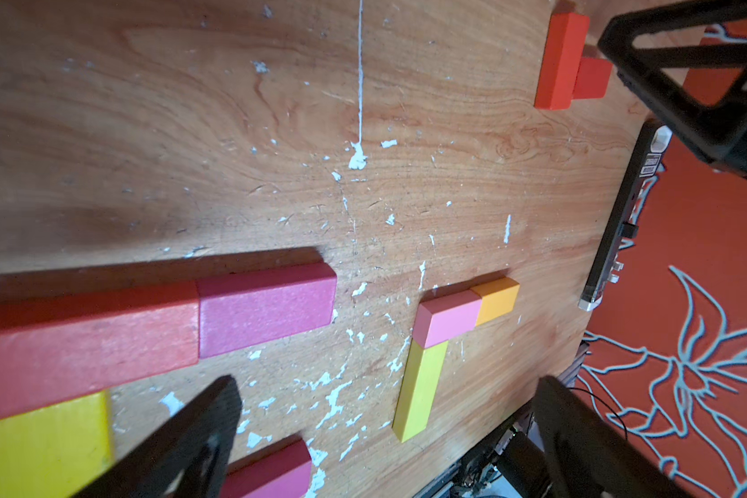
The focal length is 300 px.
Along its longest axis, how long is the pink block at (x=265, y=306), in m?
Approximately 0.058 m.

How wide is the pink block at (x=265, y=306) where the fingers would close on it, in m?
Approximately 0.031 m.

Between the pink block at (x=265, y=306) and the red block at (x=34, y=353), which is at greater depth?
The pink block.

